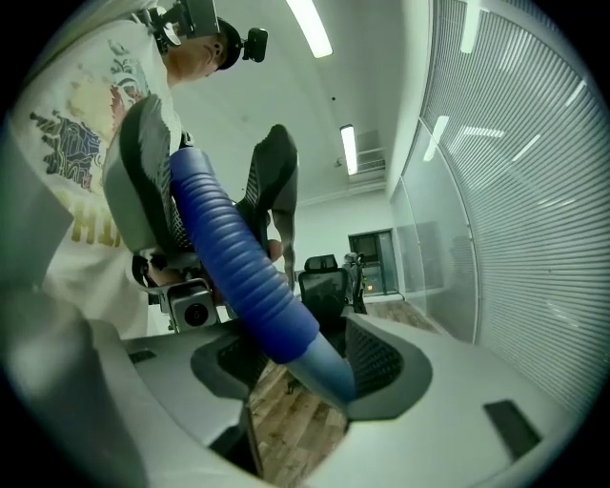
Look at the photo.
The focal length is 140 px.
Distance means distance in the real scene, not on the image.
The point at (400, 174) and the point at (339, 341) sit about 2.885 m from each other.
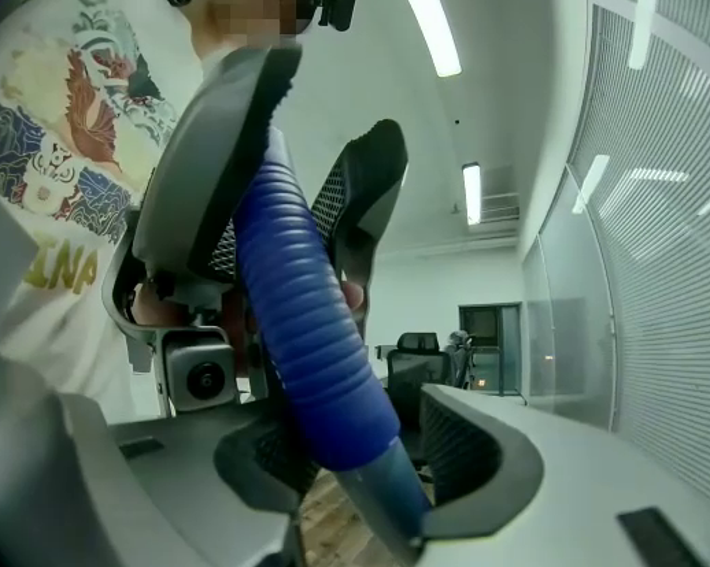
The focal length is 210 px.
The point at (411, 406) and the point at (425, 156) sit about 3.374 m from each other.
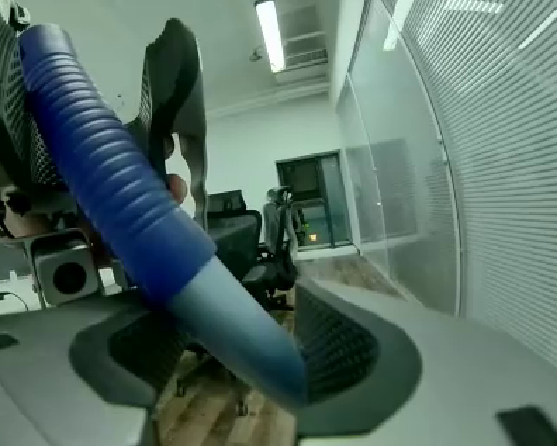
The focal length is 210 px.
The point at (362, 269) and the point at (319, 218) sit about 1.603 m from each other.
